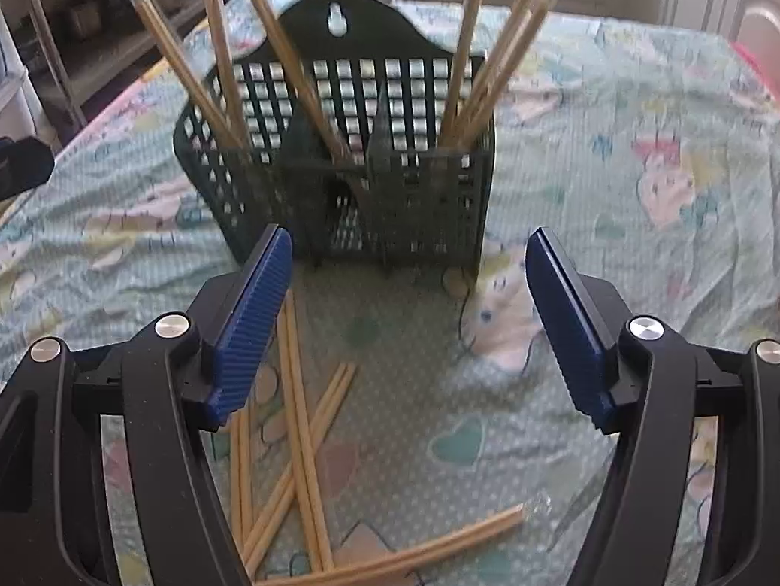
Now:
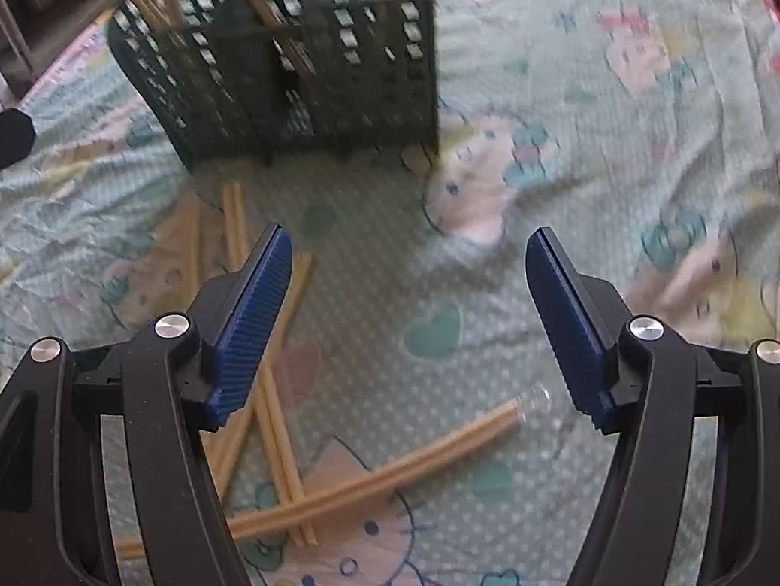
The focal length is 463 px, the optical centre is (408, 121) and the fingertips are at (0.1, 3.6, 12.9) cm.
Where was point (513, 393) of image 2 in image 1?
[521, 498]
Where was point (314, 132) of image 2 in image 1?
[362, 244]
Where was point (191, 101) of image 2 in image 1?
[245, 201]
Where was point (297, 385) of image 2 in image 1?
[335, 477]
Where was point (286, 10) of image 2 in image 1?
[346, 129]
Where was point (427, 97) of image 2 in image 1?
[473, 234]
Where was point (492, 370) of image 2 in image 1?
[505, 477]
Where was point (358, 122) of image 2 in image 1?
[406, 248]
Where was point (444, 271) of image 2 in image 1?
[472, 391]
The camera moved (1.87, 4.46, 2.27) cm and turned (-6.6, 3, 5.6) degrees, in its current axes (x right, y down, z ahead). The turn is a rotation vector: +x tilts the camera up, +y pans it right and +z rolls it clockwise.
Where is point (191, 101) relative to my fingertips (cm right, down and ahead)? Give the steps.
Same point in image 1: (245, 201)
Lens distortion: too large to triangulate
Depth by eye ≈ 24.6 cm
Right of the camera ≈ -12.6 cm
Down from the camera ≈ -1.2 cm
From the fingertips = (right, down, depth) - fingertips = (-12.6, -1.2, 24.6) - (0.1, 3.6, 12.9) = (-12.7, -4.8, 11.7) cm
Would closing now pinch that exact spot? no
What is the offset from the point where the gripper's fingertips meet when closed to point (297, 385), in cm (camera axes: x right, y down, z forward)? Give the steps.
Same point in image 1: (335, 477)
Lens distortion: too large to triangulate
Depth by eye ≈ 17.6 cm
Right of the camera ≈ -4.9 cm
Down from the camera ≈ 11.6 cm
From the fingertips = (right, down, depth) - fingertips = (-4.9, 11.6, 17.6) - (0.1, 3.6, 12.9) = (-5.0, 8.0, 4.7) cm
Would closing now pinch that exact spot? no
